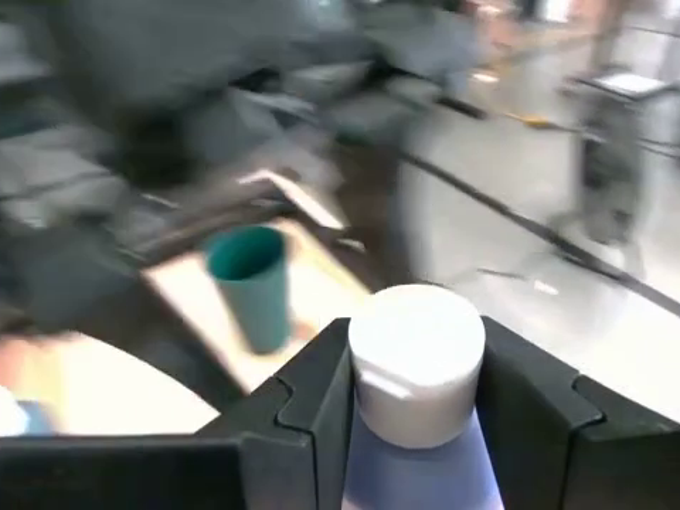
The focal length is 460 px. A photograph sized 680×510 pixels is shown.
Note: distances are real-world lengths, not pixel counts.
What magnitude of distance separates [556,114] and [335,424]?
3.351 meters

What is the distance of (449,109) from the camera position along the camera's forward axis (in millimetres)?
3137

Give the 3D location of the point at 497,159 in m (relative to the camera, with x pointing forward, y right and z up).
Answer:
(2.525, 0.892, 0.539)

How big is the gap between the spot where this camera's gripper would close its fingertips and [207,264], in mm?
331

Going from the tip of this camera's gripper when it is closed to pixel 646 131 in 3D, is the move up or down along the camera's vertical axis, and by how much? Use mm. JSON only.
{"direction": "up", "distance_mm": 775}

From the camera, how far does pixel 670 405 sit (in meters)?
1.259

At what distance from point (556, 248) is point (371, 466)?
1.987 meters

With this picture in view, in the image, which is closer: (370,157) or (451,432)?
(451,432)

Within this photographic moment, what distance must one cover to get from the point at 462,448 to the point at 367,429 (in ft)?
0.068

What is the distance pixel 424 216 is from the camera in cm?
214.8

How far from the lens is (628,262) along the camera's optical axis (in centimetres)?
171.8

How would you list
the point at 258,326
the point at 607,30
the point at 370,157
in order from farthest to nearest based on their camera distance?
the point at 607,30
the point at 258,326
the point at 370,157

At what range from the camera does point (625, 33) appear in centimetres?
371.1

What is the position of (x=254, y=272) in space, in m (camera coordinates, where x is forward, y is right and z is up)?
(0.456, -0.082, -0.017)

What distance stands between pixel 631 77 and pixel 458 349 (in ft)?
12.029

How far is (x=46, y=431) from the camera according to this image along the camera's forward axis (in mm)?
257

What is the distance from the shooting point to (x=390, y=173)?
0.495 ft

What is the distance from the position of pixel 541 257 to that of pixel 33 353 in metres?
1.774

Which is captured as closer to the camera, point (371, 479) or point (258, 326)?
point (371, 479)

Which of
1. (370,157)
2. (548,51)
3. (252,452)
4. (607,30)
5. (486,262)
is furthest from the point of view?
(548,51)

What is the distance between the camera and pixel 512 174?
237.3 centimetres

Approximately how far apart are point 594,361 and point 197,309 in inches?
52.93

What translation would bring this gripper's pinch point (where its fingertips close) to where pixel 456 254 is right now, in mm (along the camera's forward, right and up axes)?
(1798, 477, 22)

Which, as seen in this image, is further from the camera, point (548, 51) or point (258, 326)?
point (548, 51)

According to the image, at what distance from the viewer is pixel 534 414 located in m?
0.068

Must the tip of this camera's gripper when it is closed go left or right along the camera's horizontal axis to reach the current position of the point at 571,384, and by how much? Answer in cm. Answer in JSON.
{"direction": "right", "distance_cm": 1.7}

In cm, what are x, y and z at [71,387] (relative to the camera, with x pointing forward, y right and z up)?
(44.5, -25.0, -12.4)
